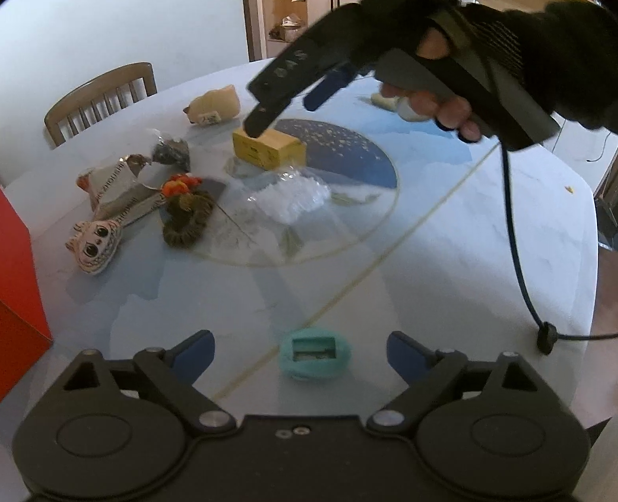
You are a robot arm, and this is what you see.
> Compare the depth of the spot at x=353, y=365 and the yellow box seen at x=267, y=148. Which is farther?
the yellow box seen at x=267, y=148
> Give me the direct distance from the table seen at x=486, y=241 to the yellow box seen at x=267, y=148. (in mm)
approximately 211 millimetres
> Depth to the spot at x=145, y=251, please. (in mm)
approximately 216 millimetres
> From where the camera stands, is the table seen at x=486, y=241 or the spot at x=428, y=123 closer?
the table seen at x=486, y=241
